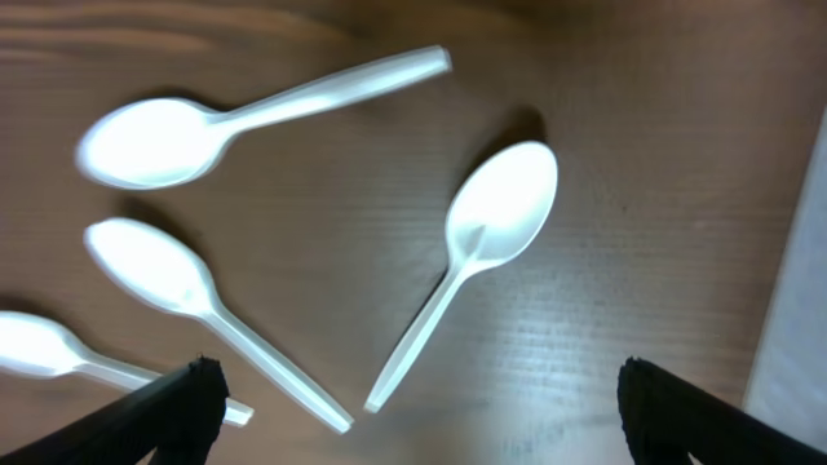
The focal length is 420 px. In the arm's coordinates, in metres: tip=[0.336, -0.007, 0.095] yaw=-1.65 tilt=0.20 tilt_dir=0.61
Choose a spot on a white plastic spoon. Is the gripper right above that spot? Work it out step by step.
White plastic spoon: pixel (44, 353)
Going straight down, the gripper lands at: (442, 239)
Error right in the picture ≈ -0.234 m
Error up in the picture ≈ -0.086 m
Picture right, in the arm's axes = (cos(yaw), sin(yaw)) = (cos(-1.65), sin(-1.65)) = (-0.079, -0.997)
Picture up, in the arm's axes = (-sin(yaw), cos(yaw)) = (0.997, -0.079)
Move = error right · picture right + error up · picture up = -0.234 · (-0.079, -0.997) + (-0.086) · (0.997, -0.079) = (-0.067, 0.240) m
Target = tip + move = (0.336, -0.007) + (-0.067, 0.240) = (0.269, 0.233) m
Length of the move = √((-0.067)² + 0.240²) = 0.249 m
Lined up (within 0.02 m)? 0.249 ≥ 0.02, so no
